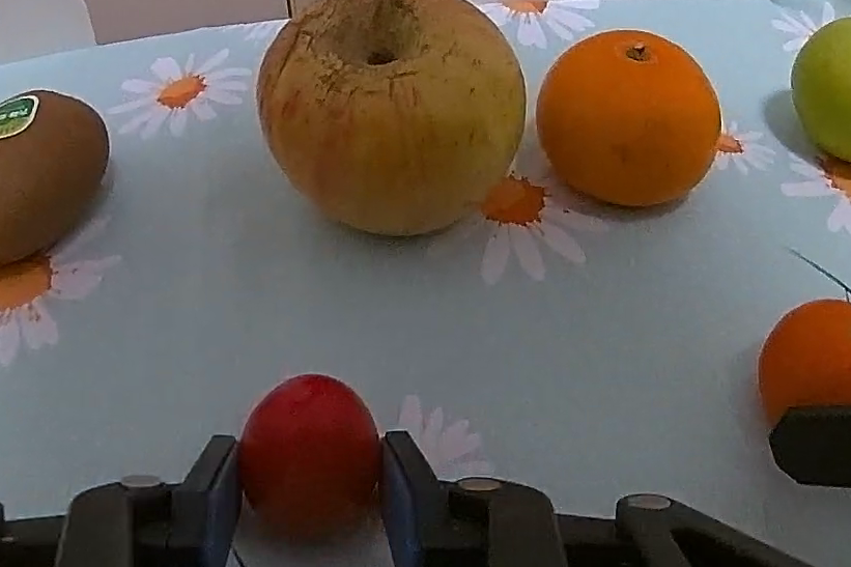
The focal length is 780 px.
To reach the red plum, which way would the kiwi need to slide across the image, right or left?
right
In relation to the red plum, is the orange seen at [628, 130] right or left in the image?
right
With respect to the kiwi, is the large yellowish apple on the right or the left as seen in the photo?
right
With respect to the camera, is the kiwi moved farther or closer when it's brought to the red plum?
closer
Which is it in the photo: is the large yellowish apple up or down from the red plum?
up
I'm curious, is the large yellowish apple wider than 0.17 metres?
no
